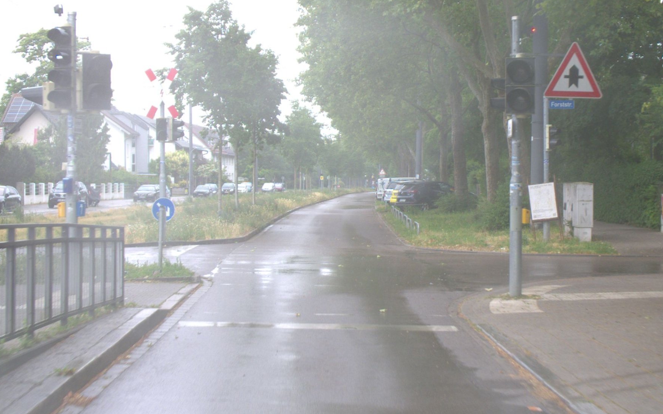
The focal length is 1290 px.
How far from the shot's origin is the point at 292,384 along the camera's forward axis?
9762 mm

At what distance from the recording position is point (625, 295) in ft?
56.1

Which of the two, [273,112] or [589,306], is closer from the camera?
[589,306]

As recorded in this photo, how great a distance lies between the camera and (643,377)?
1012 centimetres

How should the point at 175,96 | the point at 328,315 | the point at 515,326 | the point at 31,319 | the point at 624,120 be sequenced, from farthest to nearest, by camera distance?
the point at 624,120
the point at 175,96
the point at 328,315
the point at 515,326
the point at 31,319

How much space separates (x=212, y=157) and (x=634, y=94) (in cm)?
1397

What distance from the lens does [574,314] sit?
14637 mm

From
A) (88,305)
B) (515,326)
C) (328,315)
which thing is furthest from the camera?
(328,315)

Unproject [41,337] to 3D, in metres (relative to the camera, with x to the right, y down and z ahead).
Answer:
(-2.33, 1.04, 10.35)

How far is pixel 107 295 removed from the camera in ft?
44.5

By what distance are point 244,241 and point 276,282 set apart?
129cm

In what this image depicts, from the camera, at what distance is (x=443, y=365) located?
433 inches

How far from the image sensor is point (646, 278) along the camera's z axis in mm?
19961

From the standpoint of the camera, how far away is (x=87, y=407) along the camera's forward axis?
8490mm

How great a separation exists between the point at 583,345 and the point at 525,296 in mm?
4968

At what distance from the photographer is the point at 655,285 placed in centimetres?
1825

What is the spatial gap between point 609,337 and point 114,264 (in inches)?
208

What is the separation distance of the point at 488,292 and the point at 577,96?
9.80 ft

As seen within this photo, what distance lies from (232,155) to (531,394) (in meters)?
29.1

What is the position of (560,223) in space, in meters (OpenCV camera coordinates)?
(5.55, 0.39, 31.43)

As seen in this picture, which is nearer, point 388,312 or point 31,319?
point 31,319

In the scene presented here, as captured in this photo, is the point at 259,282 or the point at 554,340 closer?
the point at 554,340

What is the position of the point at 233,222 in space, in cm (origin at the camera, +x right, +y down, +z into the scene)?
(-260, 41, 3433)
